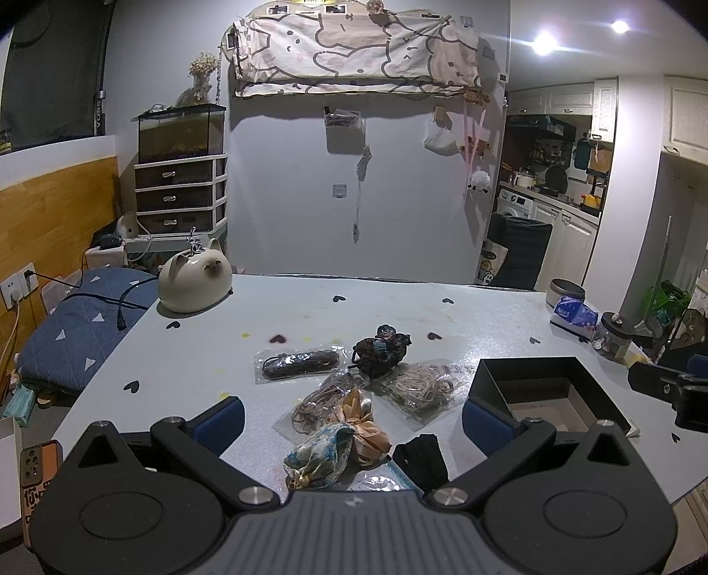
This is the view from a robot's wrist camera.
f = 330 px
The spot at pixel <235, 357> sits 0.522 m from the camera.
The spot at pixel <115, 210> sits 1.152 m from the camera.
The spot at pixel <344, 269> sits 1.445 m from the camera.
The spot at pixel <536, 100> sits 2.237 m from the camera.
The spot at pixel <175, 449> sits 0.074 m from the camera.
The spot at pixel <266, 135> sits 1.135 m from the camera.
